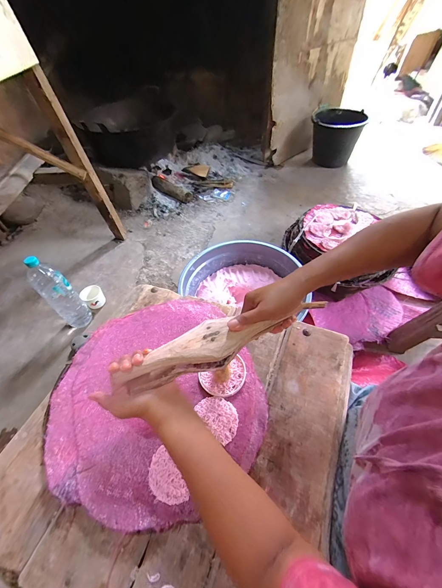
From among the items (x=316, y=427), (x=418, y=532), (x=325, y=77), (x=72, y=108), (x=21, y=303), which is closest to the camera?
(x=418, y=532)

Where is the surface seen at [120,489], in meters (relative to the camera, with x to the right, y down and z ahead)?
(-0.146, 0.286, 0.373)

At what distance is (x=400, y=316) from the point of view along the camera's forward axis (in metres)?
0.895

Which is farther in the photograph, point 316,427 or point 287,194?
point 287,194

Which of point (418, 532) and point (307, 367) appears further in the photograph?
point (307, 367)

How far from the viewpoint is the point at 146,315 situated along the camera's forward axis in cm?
56.2

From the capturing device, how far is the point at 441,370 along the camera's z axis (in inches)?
10.54

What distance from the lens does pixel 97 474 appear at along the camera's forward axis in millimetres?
384

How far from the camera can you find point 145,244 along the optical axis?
1.271 m

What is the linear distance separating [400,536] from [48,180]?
4.454 ft

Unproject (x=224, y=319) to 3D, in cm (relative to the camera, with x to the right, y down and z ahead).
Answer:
(0.6, 4.0, 39.3)

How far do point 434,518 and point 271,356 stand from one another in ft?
1.109

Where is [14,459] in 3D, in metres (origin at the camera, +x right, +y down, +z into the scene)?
(-0.334, 0.268, 0.413)

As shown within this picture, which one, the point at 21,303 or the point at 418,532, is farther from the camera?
the point at 21,303

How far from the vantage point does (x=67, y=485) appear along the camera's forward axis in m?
0.370

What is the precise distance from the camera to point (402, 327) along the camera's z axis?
30.56 inches

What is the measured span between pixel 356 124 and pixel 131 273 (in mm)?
1419

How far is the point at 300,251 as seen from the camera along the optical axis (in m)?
0.973

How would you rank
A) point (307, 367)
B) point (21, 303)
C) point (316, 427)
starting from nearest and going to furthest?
point (316, 427), point (307, 367), point (21, 303)

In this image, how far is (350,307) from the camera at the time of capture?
3.051 feet

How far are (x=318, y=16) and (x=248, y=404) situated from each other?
66.24 inches

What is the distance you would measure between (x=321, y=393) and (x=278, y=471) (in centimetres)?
14.8

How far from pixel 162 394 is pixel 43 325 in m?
0.848
